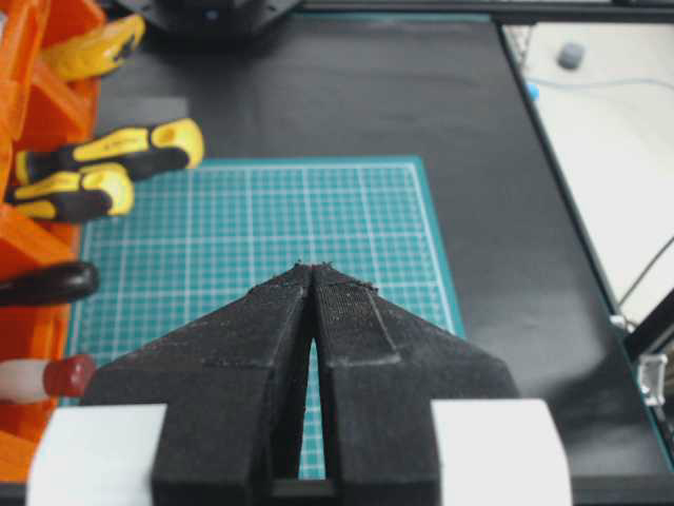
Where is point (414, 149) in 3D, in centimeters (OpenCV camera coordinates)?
(8.3, -9.2, 61.9)

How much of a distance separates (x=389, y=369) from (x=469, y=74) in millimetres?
659

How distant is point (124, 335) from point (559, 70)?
1.739 m

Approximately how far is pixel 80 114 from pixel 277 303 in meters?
0.316

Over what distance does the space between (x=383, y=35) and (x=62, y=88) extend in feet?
1.378

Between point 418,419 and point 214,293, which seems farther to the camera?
point 214,293

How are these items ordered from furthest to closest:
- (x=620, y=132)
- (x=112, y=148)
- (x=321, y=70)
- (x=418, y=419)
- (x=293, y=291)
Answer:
1. (x=620, y=132)
2. (x=321, y=70)
3. (x=112, y=148)
4. (x=293, y=291)
5. (x=418, y=419)

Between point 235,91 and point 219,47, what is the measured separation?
0.219 ft

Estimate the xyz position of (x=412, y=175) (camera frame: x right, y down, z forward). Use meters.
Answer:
(0.078, -0.065, 0.598)

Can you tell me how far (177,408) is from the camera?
70 millimetres

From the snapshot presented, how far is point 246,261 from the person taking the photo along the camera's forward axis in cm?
52.8

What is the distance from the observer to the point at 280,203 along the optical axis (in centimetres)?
56.5

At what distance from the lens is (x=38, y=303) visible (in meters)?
0.308

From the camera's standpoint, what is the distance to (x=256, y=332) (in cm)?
9.4

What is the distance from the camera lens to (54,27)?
17.33 inches

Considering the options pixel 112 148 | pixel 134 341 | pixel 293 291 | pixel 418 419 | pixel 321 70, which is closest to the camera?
pixel 418 419

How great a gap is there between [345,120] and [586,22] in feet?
1.164

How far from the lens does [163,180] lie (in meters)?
0.570

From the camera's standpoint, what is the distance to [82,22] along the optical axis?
0.442m

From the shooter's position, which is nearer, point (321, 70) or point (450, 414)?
point (450, 414)

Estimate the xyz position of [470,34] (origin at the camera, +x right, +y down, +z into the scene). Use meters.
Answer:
(0.159, -0.234, 0.730)

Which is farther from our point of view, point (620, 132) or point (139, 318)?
point (620, 132)

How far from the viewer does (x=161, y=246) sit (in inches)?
20.88
